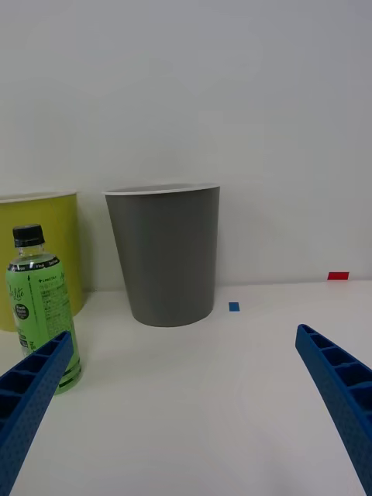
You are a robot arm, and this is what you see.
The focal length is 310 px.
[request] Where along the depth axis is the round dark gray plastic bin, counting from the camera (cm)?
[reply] 46.5 cm
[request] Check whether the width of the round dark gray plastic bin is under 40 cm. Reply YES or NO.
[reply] YES
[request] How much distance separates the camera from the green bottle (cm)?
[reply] 33.4 cm
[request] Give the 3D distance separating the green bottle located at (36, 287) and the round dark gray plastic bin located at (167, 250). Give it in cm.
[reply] 19.3 cm
